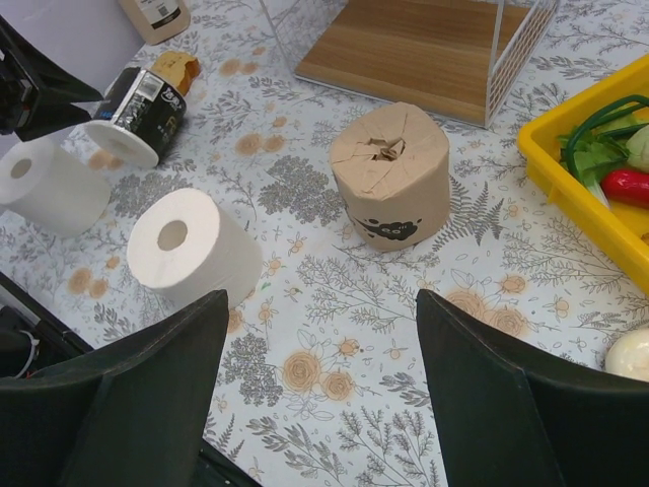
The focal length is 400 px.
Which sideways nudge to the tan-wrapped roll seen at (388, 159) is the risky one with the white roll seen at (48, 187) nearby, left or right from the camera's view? left
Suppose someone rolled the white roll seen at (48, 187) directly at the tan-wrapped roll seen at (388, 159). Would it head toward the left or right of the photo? right
